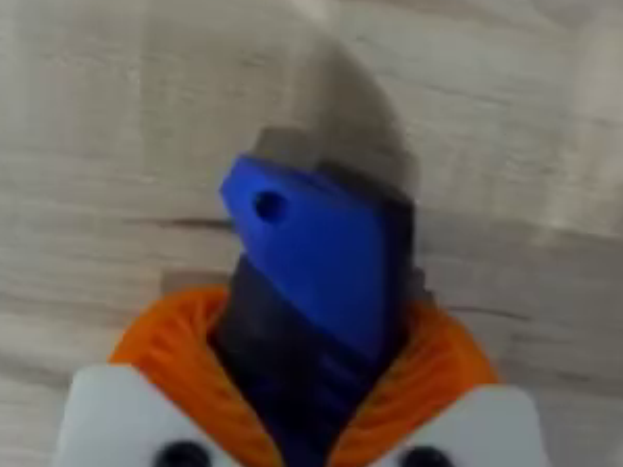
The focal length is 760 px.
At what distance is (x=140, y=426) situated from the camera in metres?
0.145

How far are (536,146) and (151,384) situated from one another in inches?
4.26

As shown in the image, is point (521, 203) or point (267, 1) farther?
point (521, 203)

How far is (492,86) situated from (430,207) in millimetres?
33

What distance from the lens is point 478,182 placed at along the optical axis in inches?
7.56

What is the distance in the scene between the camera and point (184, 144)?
0.183 metres

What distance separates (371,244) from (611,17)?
0.077 metres

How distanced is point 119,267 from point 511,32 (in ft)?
0.363

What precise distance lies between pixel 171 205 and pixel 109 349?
4.4 centimetres

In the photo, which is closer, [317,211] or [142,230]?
[317,211]

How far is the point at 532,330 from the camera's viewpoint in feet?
0.681

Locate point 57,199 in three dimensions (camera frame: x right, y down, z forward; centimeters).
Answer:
(-6.3, -0.8, 18.6)

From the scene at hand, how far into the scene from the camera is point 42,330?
198 mm

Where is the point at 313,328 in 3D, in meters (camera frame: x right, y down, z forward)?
(0.000, 0.022, 0.173)

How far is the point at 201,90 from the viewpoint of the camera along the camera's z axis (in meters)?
0.179

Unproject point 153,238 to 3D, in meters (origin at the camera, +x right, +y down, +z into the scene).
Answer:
(-0.040, 0.001, 0.191)

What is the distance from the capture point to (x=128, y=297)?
0.196 metres

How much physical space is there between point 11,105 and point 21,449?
0.319ft

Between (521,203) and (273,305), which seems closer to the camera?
(273,305)

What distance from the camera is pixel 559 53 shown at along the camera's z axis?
0.182m

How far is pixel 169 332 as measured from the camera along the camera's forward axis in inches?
6.78
